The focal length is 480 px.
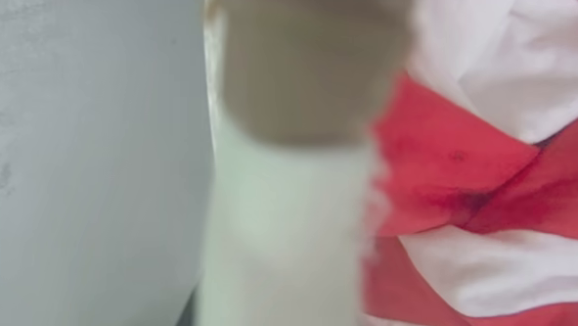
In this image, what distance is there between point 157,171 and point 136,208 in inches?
1.35

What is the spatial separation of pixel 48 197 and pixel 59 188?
1.0cm

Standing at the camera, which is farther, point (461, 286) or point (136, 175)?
point (136, 175)

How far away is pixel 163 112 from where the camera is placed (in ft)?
1.057

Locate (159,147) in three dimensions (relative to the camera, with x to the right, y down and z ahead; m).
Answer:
(-0.089, -0.011, 0.332)

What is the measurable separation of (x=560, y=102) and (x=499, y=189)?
35mm

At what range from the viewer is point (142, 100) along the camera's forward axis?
31.8cm

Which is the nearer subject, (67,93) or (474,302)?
(474,302)

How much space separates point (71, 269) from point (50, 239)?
0.031 m

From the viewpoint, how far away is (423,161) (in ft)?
0.559

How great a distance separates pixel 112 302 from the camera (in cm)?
38.1

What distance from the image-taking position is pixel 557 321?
16.9 cm

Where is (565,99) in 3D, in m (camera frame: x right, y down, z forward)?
(0.094, -0.022, 0.167)

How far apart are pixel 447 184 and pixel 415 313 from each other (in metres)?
0.052

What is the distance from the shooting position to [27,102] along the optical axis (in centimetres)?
30.4

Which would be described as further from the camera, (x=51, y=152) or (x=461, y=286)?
(x=51, y=152)

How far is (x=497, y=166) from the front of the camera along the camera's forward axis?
17.1 centimetres

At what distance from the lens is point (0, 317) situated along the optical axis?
362mm

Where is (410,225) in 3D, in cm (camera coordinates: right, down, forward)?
(4.4, 2.3, 17.6)

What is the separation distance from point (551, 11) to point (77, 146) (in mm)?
279

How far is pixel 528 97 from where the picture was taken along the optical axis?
0.170 m
